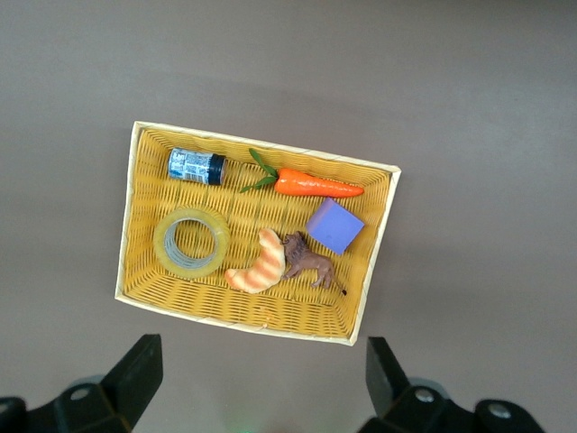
camera depth of the tape	547 millimetres
hand lateral shift for the tape	left: 151 millimetres
